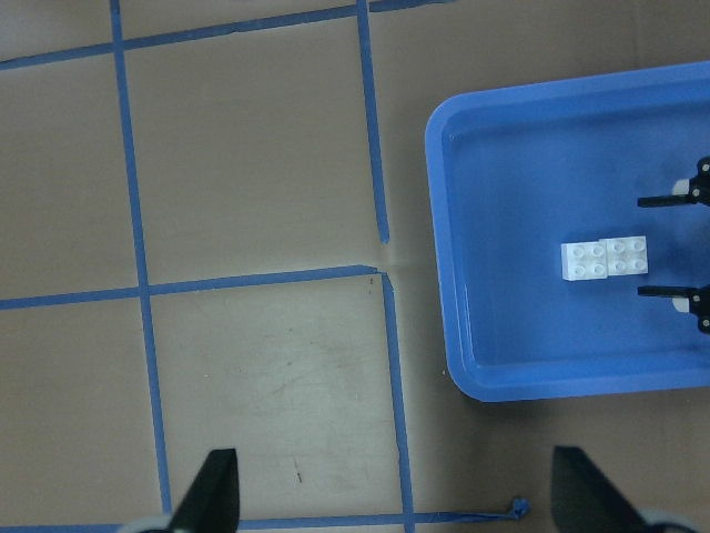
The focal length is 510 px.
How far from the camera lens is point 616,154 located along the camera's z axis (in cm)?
45.0

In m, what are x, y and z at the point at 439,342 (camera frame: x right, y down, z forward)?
(0.075, 0.068, 0.473)

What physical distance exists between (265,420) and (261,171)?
0.780ft

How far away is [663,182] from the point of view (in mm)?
446

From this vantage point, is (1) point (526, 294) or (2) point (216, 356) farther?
(2) point (216, 356)

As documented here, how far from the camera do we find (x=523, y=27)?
455 mm

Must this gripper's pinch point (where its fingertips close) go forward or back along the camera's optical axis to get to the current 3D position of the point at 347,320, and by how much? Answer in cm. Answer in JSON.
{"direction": "forward", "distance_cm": 32.2}

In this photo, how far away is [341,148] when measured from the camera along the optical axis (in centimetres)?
47.7

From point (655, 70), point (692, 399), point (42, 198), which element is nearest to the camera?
point (655, 70)

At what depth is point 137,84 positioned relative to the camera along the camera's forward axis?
497 millimetres

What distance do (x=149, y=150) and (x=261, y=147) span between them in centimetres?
11.1

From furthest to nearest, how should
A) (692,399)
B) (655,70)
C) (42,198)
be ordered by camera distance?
(42,198), (692,399), (655,70)

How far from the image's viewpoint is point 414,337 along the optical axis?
18.73 inches

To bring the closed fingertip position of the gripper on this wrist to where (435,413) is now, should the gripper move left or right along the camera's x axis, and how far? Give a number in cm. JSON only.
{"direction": "right", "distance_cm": 5.9}

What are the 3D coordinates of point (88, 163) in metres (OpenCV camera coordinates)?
(-0.265, -0.103, 0.506)

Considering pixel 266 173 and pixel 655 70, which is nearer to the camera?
pixel 655 70

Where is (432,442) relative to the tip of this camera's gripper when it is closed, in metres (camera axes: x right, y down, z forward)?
(0.056, 0.104, 0.318)

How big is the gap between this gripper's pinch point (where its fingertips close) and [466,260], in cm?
32.5

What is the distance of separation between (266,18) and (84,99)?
19.6 centimetres

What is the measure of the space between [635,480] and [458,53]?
0.413 m

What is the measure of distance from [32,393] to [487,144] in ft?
1.671

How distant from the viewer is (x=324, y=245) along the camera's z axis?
0.483 m

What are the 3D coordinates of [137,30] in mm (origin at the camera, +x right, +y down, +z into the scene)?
(-213, -230, 495)

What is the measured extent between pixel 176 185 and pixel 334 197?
0.506 ft

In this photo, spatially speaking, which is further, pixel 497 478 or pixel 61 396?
pixel 61 396

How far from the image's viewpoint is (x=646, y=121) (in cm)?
44.5

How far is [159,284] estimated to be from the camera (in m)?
0.502
